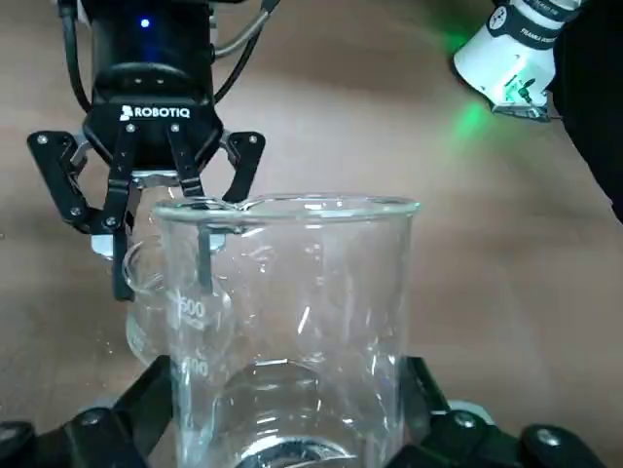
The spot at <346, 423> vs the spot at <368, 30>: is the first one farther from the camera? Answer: no
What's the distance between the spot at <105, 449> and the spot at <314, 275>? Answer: 11.1 centimeters
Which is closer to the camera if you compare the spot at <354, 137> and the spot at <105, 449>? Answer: the spot at <105, 449>
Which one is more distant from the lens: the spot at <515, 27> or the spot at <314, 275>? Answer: the spot at <515, 27>
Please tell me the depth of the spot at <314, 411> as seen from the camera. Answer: 16.7 centimeters
